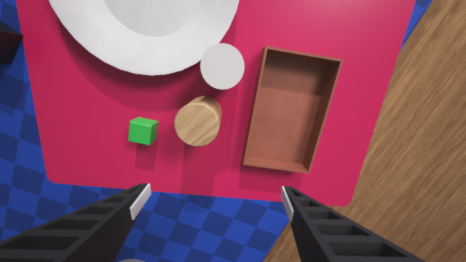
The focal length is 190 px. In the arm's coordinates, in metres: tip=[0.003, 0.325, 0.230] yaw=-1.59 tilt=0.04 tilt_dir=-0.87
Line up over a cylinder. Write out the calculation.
Cylinder: at (199, 121)
Spot straight below the gripper: (222, 128)
Error right in the picture ≈ -0.020 m
Error up in the picture ≈ 0.025 m
Picture right, in the arm's axes = (cos(yaw), sin(yaw)) = (cos(-1.59), sin(-1.59)) = (-0.019, -1.000)
Picture up, in the arm's axes = (-sin(yaw), cos(yaw)) = (1.000, -0.019)
Move = error right * picture right + error up * picture up = -0.020 * (-0.019, -1.000) + 0.025 * (1.000, -0.019) = (0.025, 0.020) m
Goal = tip + move = (0.003, 0.325) + (0.025, 0.020) = (0.028, 0.345) m
Distance to move = sqrt(0.025^2 + 0.020^2) = 0.032 m
Lined up already (within 0.02 m)? 0.032 >= 0.02, so no
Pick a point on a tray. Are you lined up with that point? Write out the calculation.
Tray: at (289, 108)
Spot straight below the gripper: (222, 128)
Error right in the picture ≈ 0.082 m
Error up in the picture ≈ 0.028 m
Picture right, in the arm's axes = (cos(yaw), sin(yaw)) = (cos(-1.59), sin(-1.59)) = (-0.019, -1.000)
Picture up, in the arm's axes = (-sin(yaw), cos(yaw)) = (1.000, -0.019)
Move = error right * picture right + error up * picture up = 0.082 * (-0.019, -1.000) + 0.028 * (1.000, -0.019) = (0.026, -0.083) m
Goal = tip + move = (0.003, 0.325) + (0.026, -0.083) = (0.029, 0.242) m
Distance to move = sqrt(0.026^2 + (-0.083)^2) = 0.087 m
Lined up (within 0.02 m)? 0.087 >= 0.02, so no
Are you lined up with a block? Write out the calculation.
Block: at (143, 131)
Spot straight below the gripper: (222, 128)
Error right in the picture ≈ -0.092 m
Error up in the picture ≈ 0.002 m
Picture right, in the arm's axes = (cos(yaw), sin(yaw)) = (cos(-1.59), sin(-1.59)) = (-0.019, -1.000)
Picture up, in the arm's axes = (-sin(yaw), cos(yaw)) = (1.000, -0.019)
Move = error right * picture right + error up * picture up = -0.092 * (-0.019, -1.000) + 0.002 * (1.000, -0.019) = (0.004, 0.092) m
Goal = tip + move = (0.003, 0.325) + (0.004, 0.092) = (0.007, 0.417) m
Distance to move = sqrt(0.004^2 + 0.092^2) = 0.092 m
Lined up (within 0.02 m)? 0.092 >= 0.02, so no
